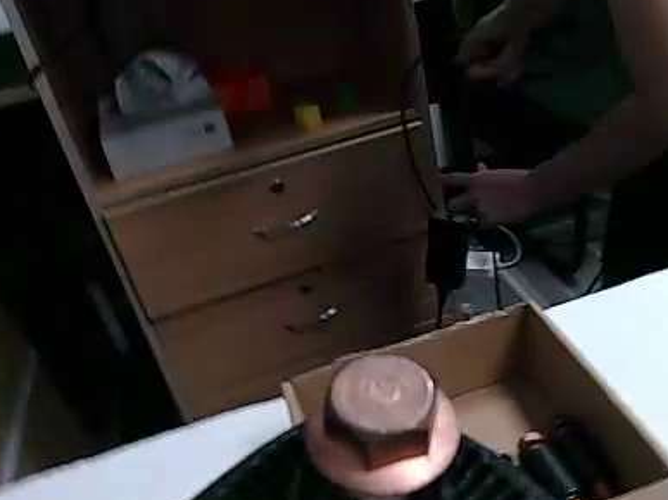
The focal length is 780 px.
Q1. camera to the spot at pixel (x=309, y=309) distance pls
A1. 51.6 inches.

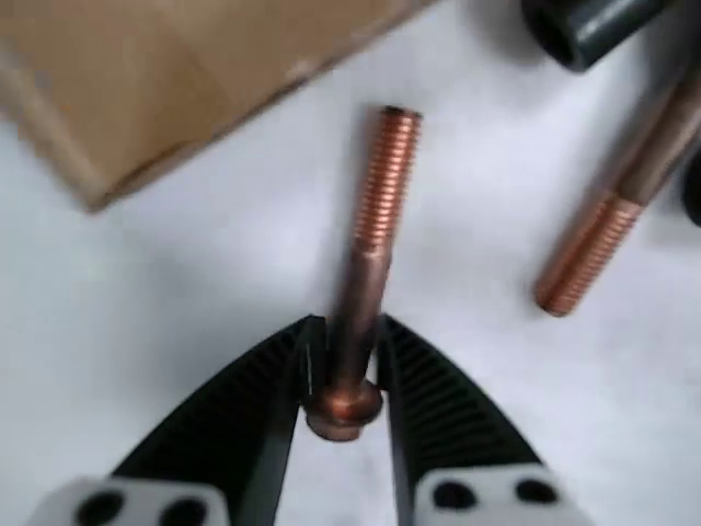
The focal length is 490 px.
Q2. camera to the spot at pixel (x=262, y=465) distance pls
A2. 3.5 inches.

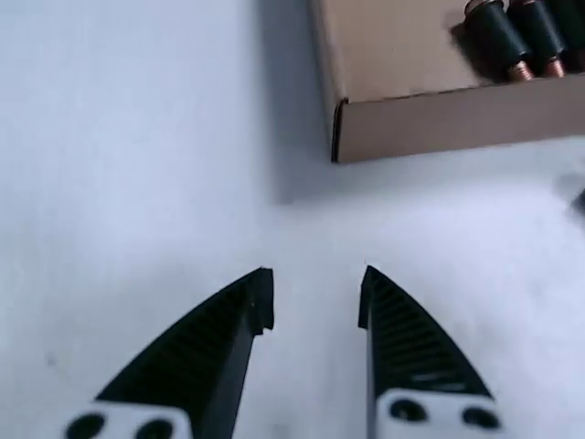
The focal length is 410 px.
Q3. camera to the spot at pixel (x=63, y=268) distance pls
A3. 7.3 inches.

